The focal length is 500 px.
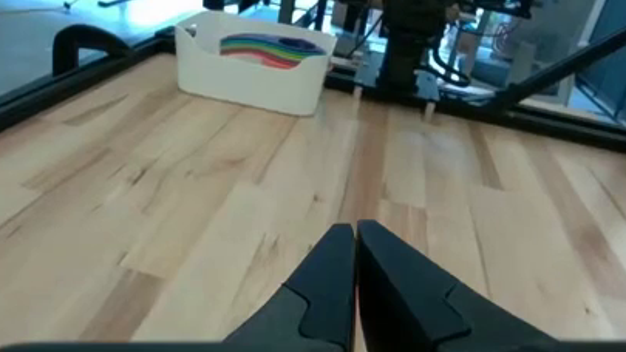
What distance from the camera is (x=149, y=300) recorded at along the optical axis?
314 millimetres

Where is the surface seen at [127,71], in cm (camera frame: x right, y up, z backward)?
(-25.6, 14.4, -68.1)

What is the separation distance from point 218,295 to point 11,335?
11.8 cm

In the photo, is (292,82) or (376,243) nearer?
(376,243)

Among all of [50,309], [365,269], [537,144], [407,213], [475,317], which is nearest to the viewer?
[475,317]

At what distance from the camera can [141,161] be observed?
18.42 inches

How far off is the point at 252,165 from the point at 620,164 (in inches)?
21.01

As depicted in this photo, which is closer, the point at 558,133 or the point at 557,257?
the point at 557,257

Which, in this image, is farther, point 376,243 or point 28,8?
point 28,8

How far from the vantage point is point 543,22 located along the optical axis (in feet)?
7.81

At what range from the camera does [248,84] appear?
62.3 cm

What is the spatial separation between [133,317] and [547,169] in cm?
53.7

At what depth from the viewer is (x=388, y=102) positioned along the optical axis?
2.484ft

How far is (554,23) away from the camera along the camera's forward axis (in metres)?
2.38

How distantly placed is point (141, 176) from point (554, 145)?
1.877ft

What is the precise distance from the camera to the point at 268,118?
0.62 metres

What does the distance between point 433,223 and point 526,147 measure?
0.30m

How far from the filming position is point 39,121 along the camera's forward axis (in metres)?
0.50

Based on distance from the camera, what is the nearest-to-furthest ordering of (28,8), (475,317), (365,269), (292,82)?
(475,317) → (365,269) → (292,82) → (28,8)

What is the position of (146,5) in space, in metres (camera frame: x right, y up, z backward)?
(-1.383, 1.416, -4.059)

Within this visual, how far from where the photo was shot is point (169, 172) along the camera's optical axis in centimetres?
45.9

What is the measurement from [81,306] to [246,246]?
0.405 ft

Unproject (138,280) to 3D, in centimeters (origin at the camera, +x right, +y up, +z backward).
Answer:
(-11.4, -6.8, -32.8)
